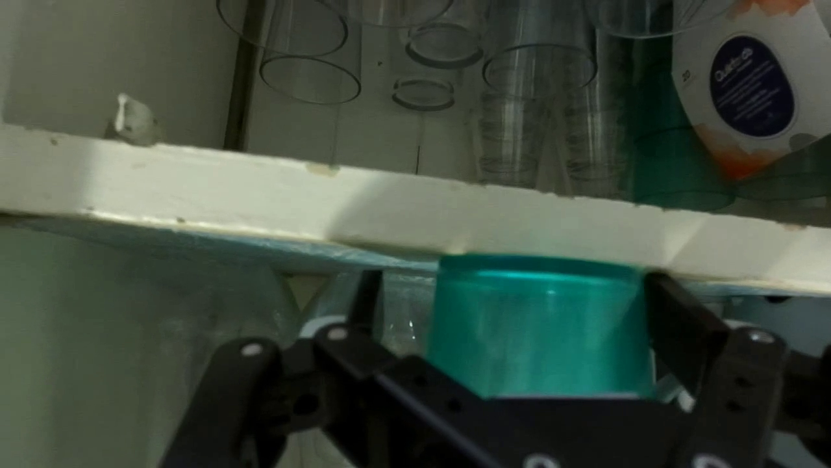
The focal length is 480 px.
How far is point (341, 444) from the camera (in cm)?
11.0
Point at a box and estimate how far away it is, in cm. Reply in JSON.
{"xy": [754, 91], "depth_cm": 29.3}
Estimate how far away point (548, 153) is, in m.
0.450
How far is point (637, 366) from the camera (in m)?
0.148
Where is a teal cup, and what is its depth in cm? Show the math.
Pixel: (538, 325)
Edges: (430, 325), (646, 325)
Apparent size = 646 - 430 = 216 px
Physical size ≈ 6.8 cm
Depth = focal length * physical size / apparent size = 480 * 6.8 / 216 = 15.1 cm
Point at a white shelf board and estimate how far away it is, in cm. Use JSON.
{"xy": [260, 194], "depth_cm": 13.2}
